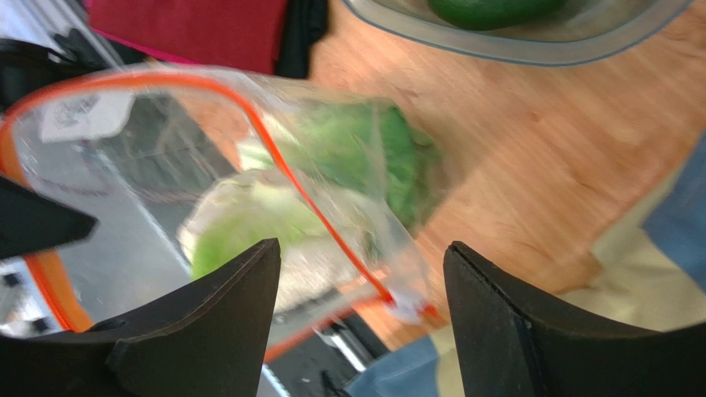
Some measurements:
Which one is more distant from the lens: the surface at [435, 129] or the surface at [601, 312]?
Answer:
The surface at [435, 129].
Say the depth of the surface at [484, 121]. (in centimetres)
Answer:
34.2 centimetres.
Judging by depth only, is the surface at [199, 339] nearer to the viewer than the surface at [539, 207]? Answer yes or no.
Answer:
Yes.
